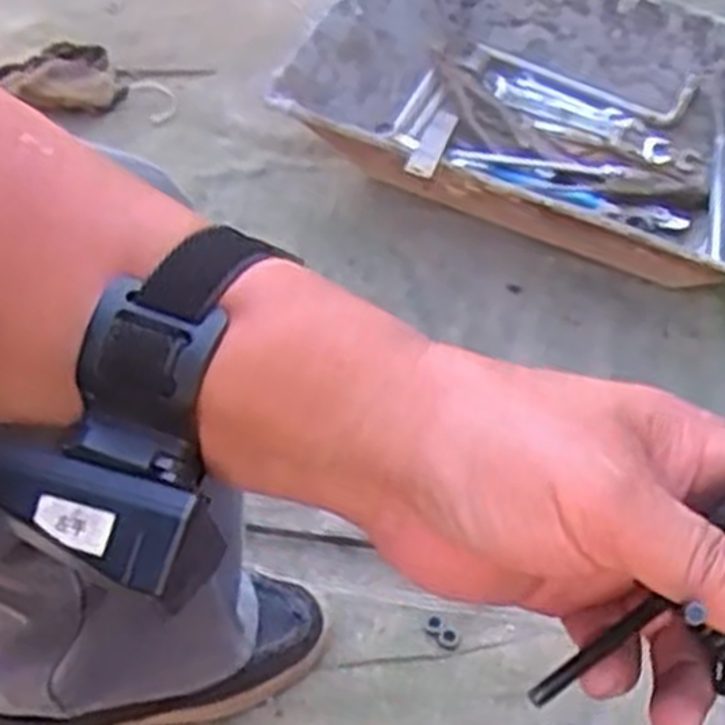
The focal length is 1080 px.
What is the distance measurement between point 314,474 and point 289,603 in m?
0.50

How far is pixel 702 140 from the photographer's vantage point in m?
1.08

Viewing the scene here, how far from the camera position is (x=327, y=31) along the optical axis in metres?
1.06

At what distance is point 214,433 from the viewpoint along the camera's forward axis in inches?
12.69

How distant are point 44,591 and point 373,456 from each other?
32.4cm

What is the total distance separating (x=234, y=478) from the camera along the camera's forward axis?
33.4 centimetres

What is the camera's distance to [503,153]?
3.455ft

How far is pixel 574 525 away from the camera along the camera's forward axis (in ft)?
0.91

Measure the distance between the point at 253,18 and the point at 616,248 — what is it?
54.0cm

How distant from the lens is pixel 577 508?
0.896ft

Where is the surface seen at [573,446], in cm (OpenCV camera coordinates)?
(5.6, 2.2, 28.2)

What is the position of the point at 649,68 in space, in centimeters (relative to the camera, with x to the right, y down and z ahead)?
(29.6, -30.1, 109.1)

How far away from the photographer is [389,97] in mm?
1146

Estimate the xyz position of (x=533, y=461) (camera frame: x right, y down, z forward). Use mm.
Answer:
(45, 26, 281)

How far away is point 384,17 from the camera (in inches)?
45.24
